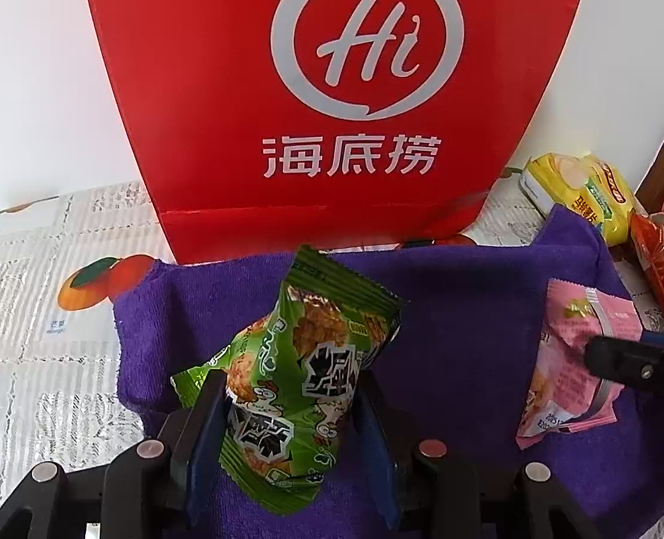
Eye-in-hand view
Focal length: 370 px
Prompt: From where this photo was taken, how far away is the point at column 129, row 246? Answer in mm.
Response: 243 mm.

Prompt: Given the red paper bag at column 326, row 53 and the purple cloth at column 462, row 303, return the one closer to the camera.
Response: The red paper bag is nearer.

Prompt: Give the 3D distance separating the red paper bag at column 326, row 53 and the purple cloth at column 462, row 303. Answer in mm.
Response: I get 166 mm.

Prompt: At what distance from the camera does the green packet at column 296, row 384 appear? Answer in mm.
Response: Around 90 mm.

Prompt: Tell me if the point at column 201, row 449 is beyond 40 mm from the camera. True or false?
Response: true

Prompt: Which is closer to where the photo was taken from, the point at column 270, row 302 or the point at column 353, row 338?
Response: I'd say the point at column 353, row 338.

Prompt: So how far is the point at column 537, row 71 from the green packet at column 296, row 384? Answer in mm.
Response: Somewhere around 192 mm.

